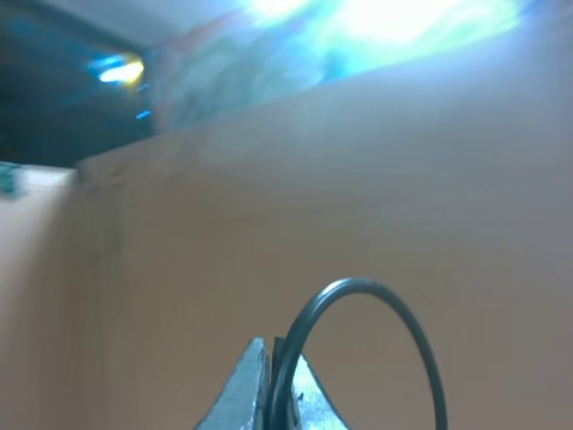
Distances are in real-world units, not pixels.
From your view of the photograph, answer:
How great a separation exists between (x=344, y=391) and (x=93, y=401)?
368 millimetres

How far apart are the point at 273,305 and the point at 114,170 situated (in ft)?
1.005

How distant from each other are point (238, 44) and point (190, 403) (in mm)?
2121

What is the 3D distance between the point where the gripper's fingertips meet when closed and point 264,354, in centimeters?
1.6

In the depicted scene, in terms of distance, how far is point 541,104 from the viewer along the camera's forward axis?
32.5 cm

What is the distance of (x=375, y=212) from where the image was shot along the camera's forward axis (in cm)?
38.8

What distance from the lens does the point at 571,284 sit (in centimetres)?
31.9

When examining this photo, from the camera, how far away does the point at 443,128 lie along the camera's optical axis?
358mm

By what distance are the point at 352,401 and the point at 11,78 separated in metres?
2.375

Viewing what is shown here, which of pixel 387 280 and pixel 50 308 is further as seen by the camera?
pixel 50 308

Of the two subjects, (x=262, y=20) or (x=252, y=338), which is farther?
(x=262, y=20)

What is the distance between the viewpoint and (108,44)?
249.6 cm

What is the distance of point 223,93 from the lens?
2.264m

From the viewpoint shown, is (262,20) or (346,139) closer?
(346,139)

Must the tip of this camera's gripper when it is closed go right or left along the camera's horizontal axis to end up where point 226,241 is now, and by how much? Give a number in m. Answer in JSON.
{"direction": "left", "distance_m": 0.070}

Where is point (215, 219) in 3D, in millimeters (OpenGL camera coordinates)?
(-88, -5, -474)

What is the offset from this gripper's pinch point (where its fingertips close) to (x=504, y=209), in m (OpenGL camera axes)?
(0.191, 0.039, -0.244)

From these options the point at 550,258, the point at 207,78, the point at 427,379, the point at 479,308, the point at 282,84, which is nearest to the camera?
the point at 550,258

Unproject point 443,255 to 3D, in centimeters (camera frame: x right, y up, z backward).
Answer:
(14.5, -3.7, -36.1)

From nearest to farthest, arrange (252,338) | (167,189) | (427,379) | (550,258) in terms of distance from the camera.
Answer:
(550,258), (427,379), (252,338), (167,189)

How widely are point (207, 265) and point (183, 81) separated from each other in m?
2.194

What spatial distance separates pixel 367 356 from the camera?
1.306ft

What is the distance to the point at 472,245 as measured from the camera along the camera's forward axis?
350 millimetres

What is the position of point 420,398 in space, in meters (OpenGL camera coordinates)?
(0.129, -0.177, -0.376)

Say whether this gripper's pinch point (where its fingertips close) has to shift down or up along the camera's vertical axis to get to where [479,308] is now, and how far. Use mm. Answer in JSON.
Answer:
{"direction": "down", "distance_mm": 49}

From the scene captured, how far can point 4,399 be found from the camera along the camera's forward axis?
44.4 centimetres

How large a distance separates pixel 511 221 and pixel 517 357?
0.117 m
